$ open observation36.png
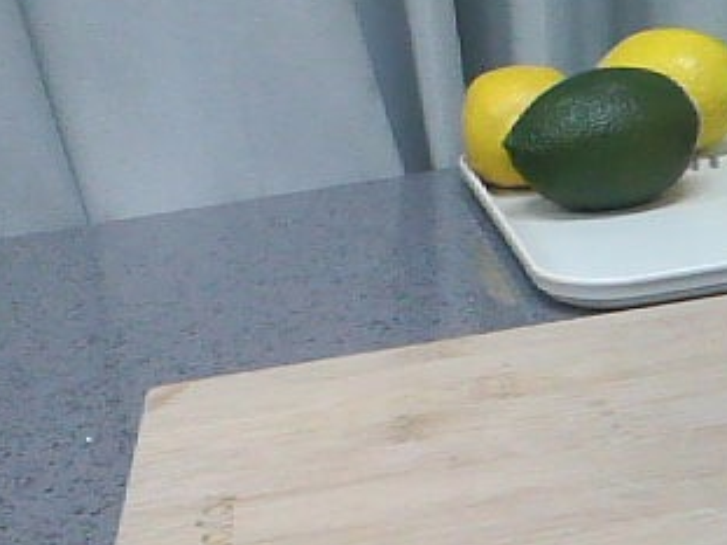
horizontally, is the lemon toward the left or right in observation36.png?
Right.

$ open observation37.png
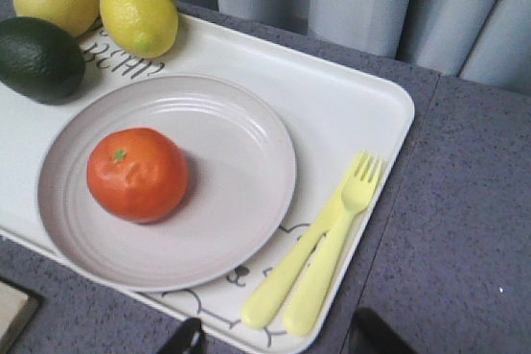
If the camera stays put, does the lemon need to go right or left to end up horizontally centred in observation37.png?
Right.

